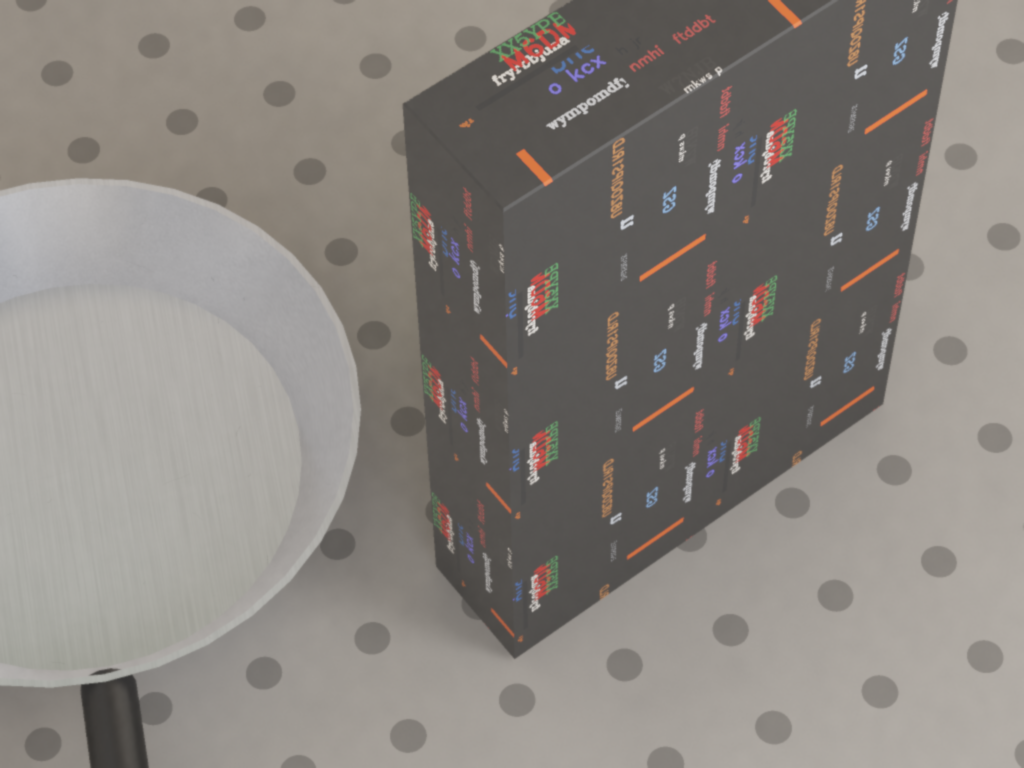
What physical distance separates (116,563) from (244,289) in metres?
0.13

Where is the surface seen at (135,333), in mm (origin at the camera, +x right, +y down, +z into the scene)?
(-162, -22, 1275)

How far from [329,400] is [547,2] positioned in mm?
251

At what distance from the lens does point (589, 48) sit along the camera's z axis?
3.140 ft

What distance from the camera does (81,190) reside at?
4.158ft

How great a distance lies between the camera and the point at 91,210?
1272 mm

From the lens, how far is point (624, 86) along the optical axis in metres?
0.95

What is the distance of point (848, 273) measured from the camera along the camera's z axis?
113.3 centimetres

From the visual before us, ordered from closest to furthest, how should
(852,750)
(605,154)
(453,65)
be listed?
(605,154) → (852,750) → (453,65)

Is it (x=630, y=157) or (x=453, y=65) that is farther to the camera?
(x=453, y=65)

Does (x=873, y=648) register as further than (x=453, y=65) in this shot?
No

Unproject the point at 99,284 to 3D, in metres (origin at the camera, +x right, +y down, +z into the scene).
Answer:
(-0.179, -0.043, 1.288)

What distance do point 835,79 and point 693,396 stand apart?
0.535 ft

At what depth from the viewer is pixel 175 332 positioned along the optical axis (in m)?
1.27

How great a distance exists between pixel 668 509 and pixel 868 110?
21.5cm

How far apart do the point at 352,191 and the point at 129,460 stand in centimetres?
16.6

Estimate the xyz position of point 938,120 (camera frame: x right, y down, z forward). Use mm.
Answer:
(192, -119, 1334)

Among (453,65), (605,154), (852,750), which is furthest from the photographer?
(453,65)

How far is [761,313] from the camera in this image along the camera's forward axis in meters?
1.11

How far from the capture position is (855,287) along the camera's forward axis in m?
1.15

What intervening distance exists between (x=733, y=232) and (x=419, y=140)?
0.14 m

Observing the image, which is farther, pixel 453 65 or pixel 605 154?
pixel 453 65

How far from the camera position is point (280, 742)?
3.867 ft
